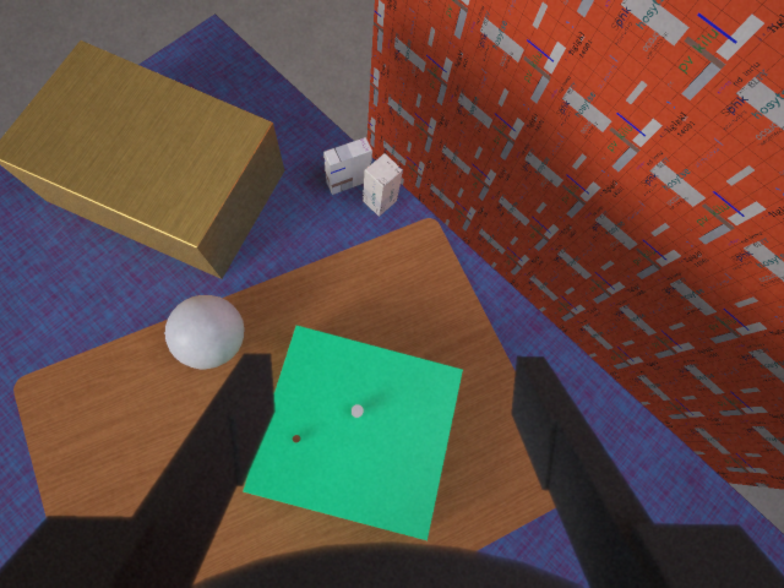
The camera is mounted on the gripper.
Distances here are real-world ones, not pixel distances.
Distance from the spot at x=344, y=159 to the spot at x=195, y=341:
22 centimetres
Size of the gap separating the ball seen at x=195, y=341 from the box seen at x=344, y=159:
16 centimetres
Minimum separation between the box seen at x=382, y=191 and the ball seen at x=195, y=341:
17 centimetres
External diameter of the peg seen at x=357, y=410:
1 centimetre
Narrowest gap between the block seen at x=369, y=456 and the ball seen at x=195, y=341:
5 centimetres
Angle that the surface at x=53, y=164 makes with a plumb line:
90 degrees
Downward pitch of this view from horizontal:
73 degrees
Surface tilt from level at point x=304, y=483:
0 degrees
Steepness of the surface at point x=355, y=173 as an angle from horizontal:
90 degrees
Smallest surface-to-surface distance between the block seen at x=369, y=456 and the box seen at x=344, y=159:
16 centimetres
